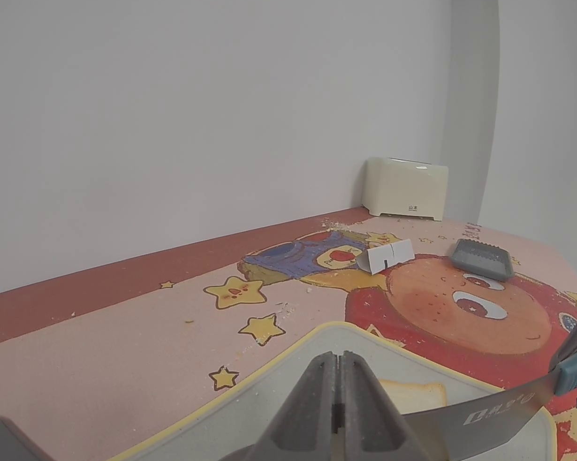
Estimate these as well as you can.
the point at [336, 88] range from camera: 52.0 cm
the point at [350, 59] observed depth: 52.4 cm
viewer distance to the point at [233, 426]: 11.6 cm
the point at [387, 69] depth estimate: 64.9 cm
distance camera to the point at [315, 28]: 42.2 cm
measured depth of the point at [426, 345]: 17.4 cm
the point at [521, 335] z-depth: 16.5 cm
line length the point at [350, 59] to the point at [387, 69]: 22.0 cm
